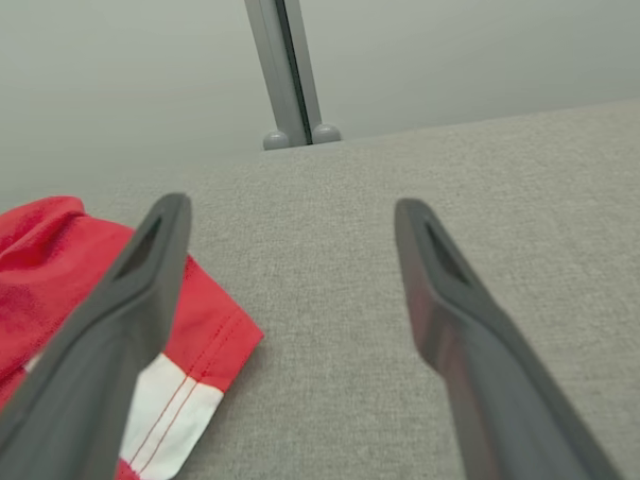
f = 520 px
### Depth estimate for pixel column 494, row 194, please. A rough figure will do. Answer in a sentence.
I'd estimate 312 mm.

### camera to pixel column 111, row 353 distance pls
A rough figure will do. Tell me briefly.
Depth: 73 mm.

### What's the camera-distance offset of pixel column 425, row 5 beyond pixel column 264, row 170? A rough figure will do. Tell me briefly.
Just about 201 mm.

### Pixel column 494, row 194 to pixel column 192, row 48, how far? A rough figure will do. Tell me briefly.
Roughly 487 mm.

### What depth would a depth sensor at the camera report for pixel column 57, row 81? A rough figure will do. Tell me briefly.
693 mm, roughly.

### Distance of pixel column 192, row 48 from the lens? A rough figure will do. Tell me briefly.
Somewhere near 651 mm.

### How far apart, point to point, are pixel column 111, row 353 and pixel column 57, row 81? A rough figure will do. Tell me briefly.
Estimated: 745 mm.

